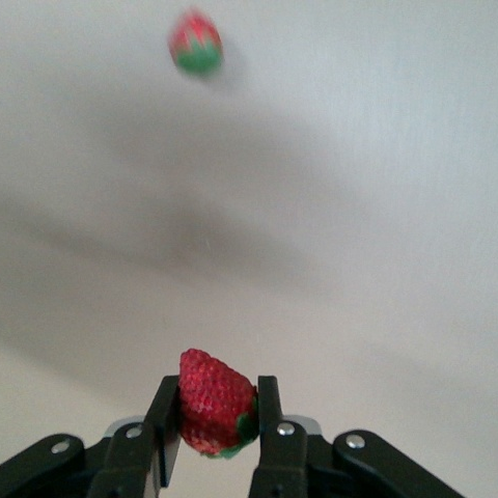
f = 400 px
The width across the red strawberry at (x=219, y=398) works out to 3 cm.
Seen from the camera, the red strawberry at (x=219, y=398) lies at a depth of 14 cm.
